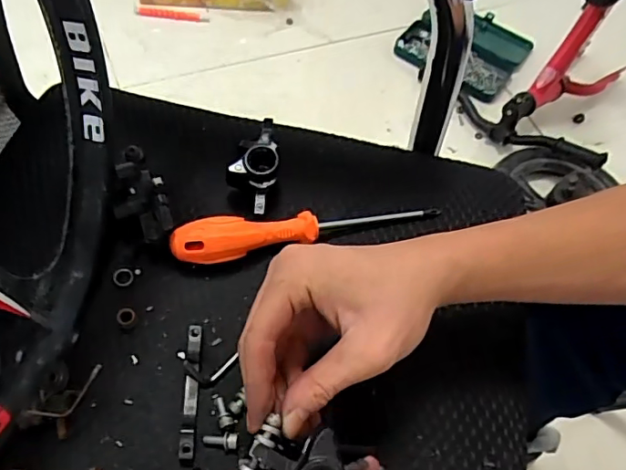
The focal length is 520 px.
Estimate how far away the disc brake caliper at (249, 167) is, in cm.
39.8
